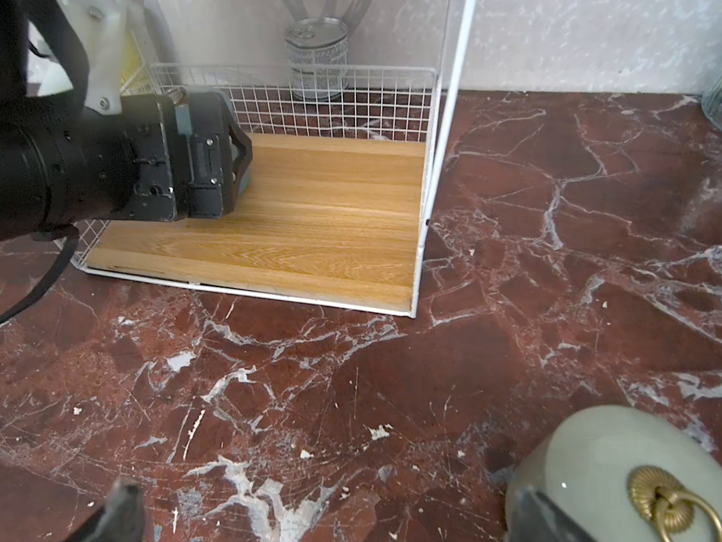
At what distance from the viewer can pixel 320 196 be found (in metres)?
0.381

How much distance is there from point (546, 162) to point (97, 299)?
0.441m

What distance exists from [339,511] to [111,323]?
22.9 cm

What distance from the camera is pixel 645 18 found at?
0.466 m

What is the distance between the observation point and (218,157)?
23.3 cm

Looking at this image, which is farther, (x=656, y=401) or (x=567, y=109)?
(x=567, y=109)

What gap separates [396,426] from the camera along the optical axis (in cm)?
26.8

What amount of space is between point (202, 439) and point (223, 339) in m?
0.072

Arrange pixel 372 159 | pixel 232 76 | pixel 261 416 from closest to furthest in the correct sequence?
pixel 261 416, pixel 372 159, pixel 232 76

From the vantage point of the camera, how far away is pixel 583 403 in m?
0.277

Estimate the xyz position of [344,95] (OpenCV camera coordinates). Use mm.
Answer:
(-23, -203, 500)

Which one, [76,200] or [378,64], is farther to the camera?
[378,64]

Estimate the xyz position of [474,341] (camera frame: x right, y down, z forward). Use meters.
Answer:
(0.082, 0.049, 0.304)

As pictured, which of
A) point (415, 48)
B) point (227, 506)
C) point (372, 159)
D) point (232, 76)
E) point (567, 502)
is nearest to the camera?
point (567, 502)

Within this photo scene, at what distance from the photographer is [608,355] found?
0.975 ft

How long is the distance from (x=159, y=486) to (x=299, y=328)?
136 mm

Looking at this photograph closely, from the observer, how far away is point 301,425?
0.268 meters

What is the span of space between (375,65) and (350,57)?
3.3 cm

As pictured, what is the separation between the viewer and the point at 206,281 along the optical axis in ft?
1.076

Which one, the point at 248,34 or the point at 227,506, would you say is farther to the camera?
the point at 248,34

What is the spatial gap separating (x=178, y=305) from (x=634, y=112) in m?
0.504

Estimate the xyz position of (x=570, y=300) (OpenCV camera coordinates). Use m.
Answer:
(0.160, 0.022, 0.324)

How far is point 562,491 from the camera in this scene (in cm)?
17.4
